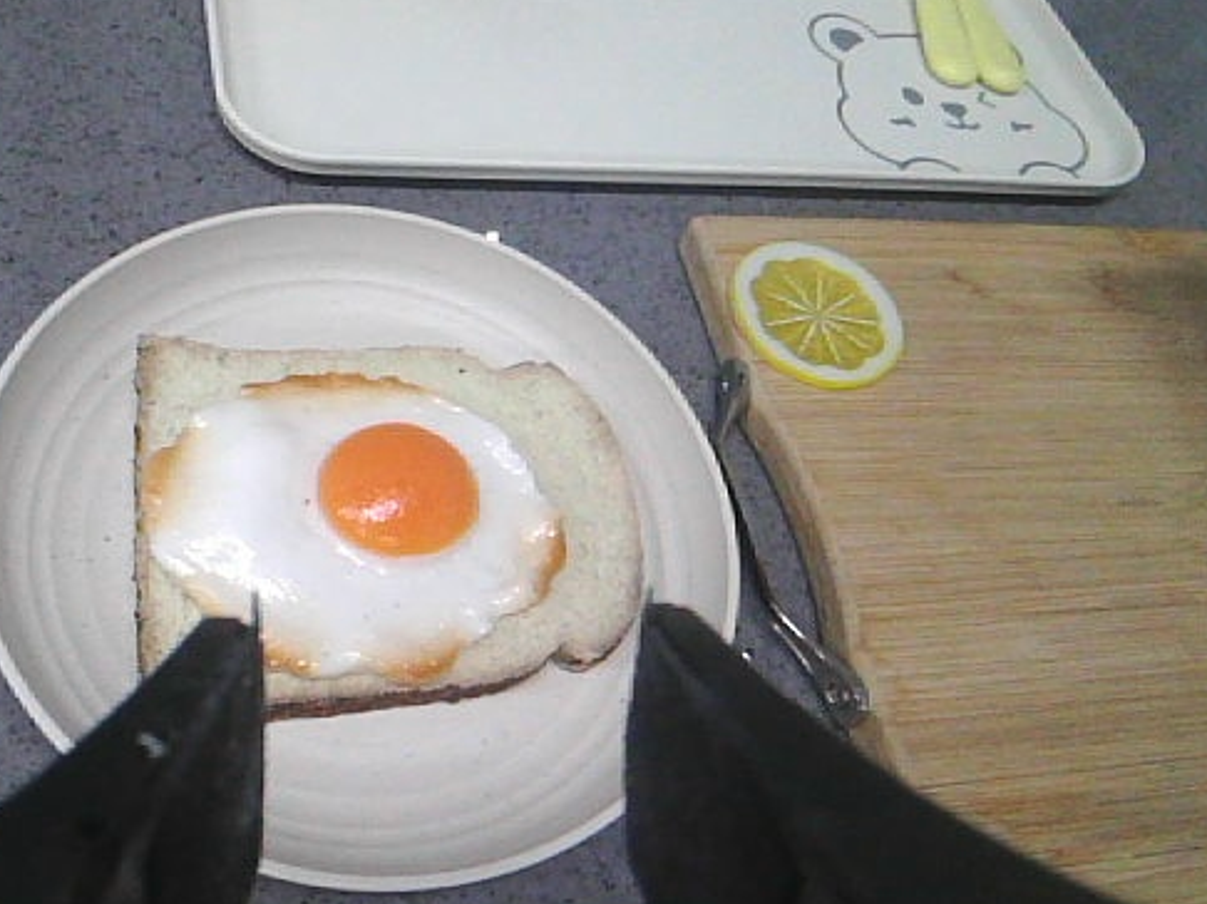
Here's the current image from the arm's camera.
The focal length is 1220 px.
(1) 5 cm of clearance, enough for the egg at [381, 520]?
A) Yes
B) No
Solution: B) No
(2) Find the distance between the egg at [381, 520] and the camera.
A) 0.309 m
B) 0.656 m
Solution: A) 0.309 m
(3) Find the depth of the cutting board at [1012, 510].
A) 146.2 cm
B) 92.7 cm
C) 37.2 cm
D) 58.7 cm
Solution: C) 37.2 cm
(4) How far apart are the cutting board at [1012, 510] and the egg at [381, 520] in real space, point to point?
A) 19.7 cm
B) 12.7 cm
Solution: A) 19.7 cm
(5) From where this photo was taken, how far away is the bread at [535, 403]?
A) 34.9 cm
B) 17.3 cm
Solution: A) 34.9 cm
